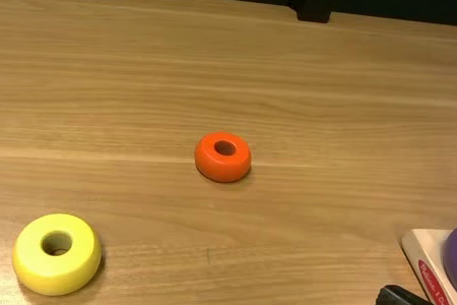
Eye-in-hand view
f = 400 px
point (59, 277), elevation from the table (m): 0.018
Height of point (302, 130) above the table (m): 0.000
